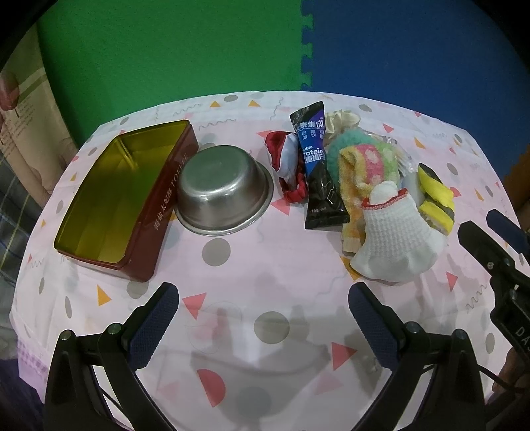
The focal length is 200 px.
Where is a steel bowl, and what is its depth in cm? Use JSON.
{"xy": [223, 189], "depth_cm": 20.6}
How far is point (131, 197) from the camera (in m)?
0.266
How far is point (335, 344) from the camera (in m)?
0.157
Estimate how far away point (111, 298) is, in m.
0.186
